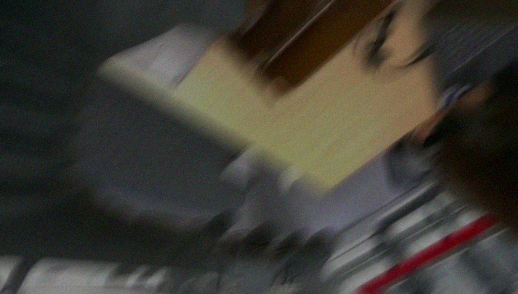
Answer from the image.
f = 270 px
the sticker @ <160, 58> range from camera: 25.8 cm
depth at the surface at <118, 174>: 145.4 cm
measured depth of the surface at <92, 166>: 135.9 cm
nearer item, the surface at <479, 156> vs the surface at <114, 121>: the surface at <479, 156>
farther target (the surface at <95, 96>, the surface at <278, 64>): the surface at <95, 96>
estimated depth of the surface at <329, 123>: 45.9 cm
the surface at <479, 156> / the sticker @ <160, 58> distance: 70.4 cm
